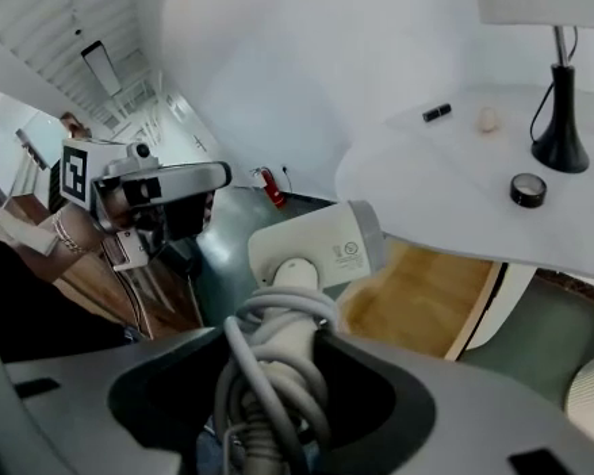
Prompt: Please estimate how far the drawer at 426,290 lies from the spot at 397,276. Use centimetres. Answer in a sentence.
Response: The spot at 397,276 lies at a distance from the drawer at 426,290 of about 7.4 cm.

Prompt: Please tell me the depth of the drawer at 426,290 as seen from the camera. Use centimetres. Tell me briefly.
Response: The drawer at 426,290 is at a depth of 38.8 cm.

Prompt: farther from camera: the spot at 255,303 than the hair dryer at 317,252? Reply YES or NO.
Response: NO

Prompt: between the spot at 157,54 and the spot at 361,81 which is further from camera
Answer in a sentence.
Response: Of the spot at 157,54 and the spot at 361,81, the camera is farther from the spot at 157,54.

